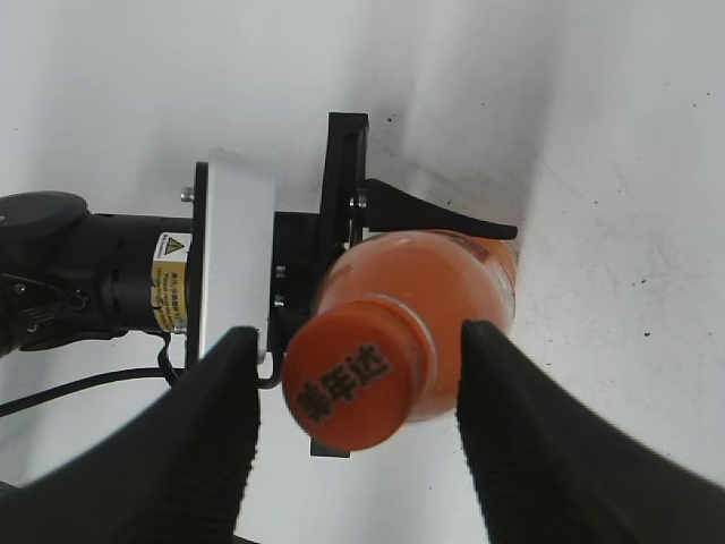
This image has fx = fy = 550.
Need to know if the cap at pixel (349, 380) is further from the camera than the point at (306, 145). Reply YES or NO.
NO
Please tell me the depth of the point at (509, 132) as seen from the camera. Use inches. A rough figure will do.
Approximately 13 inches.
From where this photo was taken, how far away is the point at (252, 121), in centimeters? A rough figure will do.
About 37 centimeters.
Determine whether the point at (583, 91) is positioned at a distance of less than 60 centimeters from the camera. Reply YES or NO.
YES
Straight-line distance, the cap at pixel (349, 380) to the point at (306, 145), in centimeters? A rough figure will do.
Estimated: 27 centimeters.
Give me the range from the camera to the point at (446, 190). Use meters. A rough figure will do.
Approximately 0.34 meters.
